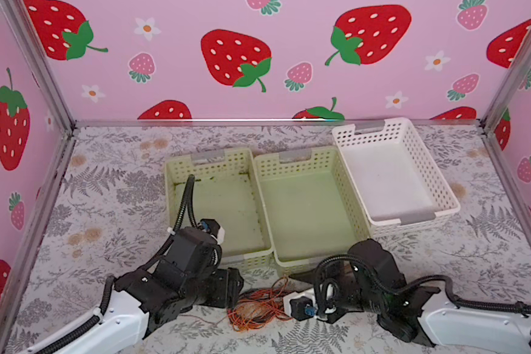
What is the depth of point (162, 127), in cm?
123.4
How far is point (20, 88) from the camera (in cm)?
102.6
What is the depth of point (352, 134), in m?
1.135
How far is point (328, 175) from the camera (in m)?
1.109
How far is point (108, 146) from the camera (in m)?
1.187
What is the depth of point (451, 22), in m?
1.049
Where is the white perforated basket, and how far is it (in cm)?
(389, 177), 112.8 cm
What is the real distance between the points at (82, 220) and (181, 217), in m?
0.476
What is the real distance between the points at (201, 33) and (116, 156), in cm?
38.9
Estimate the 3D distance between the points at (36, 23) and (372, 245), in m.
0.892
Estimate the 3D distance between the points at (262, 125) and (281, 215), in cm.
30.6
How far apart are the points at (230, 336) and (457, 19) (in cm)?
87.0
